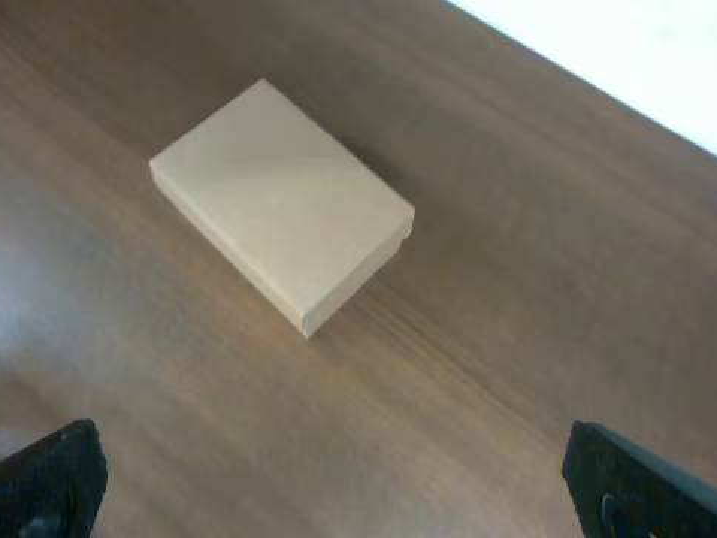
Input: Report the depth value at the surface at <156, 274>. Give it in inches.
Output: 19.3 inches
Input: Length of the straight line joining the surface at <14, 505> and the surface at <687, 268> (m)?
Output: 0.631 meters
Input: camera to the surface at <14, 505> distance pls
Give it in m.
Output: 0.067 meters
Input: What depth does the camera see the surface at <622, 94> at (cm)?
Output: 61.5 centimeters
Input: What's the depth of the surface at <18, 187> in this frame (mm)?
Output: 510 millimeters
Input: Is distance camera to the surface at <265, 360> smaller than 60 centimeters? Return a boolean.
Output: true
